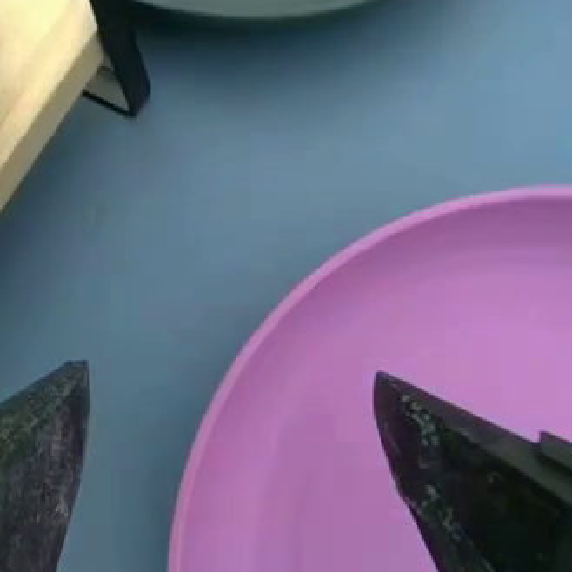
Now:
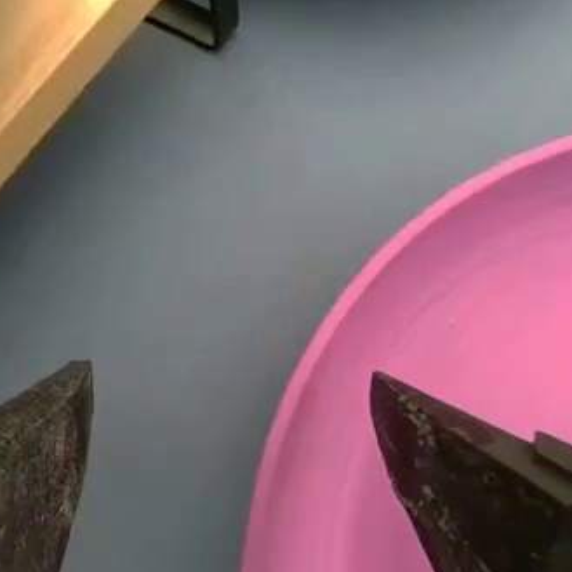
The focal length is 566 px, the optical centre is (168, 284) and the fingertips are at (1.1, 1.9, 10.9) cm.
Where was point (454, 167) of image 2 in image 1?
[354, 220]
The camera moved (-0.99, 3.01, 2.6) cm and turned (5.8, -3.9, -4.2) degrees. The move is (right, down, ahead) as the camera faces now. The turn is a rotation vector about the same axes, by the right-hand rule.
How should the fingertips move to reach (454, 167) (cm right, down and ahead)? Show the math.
Same point in image 1: (354, 220)
Lens distortion: small
Corrected for the turn = (354, 220) rotated by (-5.8, 3.9, 4.2) degrees = (399, 292)
Shift in y = 292 - 167 = 125 px
Pixels from centre = 292 - 284 = 8 px
Depth = (focal length * move down - pixels from centre * move ahead) / shift = (566 * 3.01 - 8 * 2.6) / 125 = (1703.66 - 20.8) / 125 = 1682.86 / 125 = 13.5 cm
Right of the camera = (x - centre x) * depth / focal length = (454 - 168) * 13.5 / 566 = 6.8 cm
Down from the camera = (y - centre y) * depth / focal length = (167 - 284) * 13.5 / 566 = -2.8 cm
From the fingertips = (right, down, depth) - fingertips = (6.8, -2.8, 13.5) - (1.1, 1.9, 10.9) = (5.7, -4.7, 2.6) cm
If I closed now, would that point be between the fingertips? no
